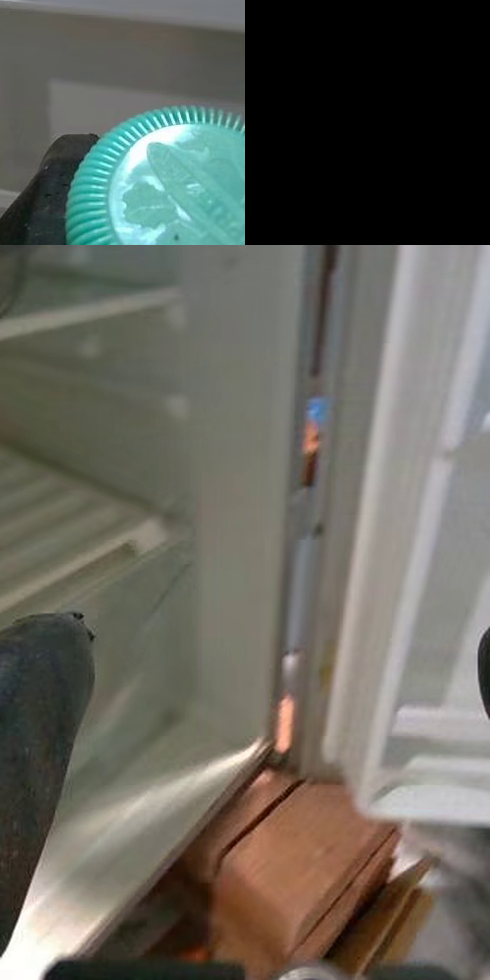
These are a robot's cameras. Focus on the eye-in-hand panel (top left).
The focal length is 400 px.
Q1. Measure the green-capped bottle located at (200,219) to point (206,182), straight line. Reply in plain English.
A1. Looks like 0.6 cm.

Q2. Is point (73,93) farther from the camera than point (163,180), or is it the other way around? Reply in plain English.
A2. point (73,93)

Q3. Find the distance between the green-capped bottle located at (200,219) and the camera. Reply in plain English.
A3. Maybe 5.9 cm.

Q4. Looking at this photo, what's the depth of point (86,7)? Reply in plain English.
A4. 29.8 cm.

